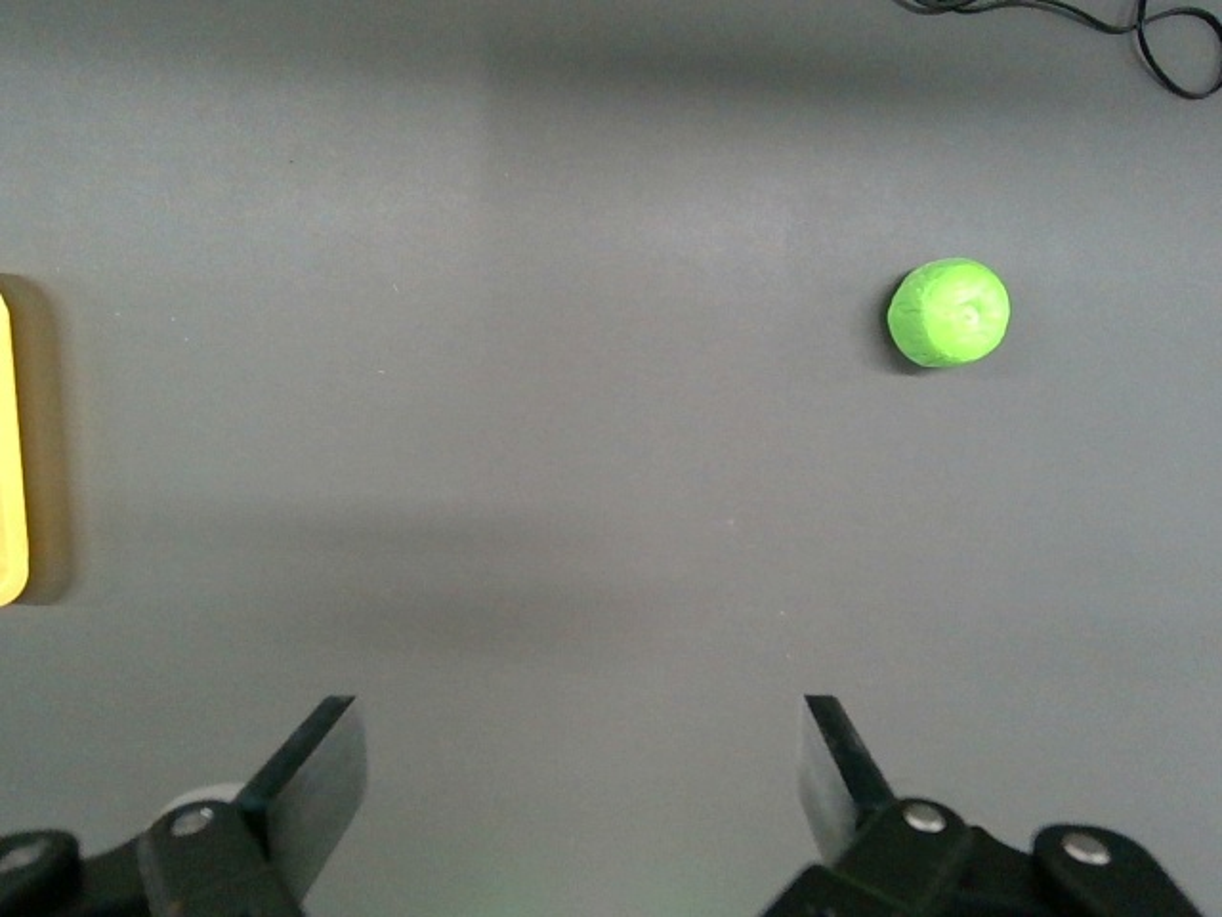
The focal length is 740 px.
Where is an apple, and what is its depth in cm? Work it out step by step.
Pixel: (949, 312)
Endpoints: (948, 258), (948, 367)
Apparent size = 367 − 258 = 109 px
True size ≈ 7.1 cm
Depth = focal length × true size ÷ apparent size = 740 × 7.1 ÷ 109 = 48.2 cm
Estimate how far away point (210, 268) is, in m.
0.543
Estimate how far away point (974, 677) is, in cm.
59.1
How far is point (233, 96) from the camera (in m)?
0.522
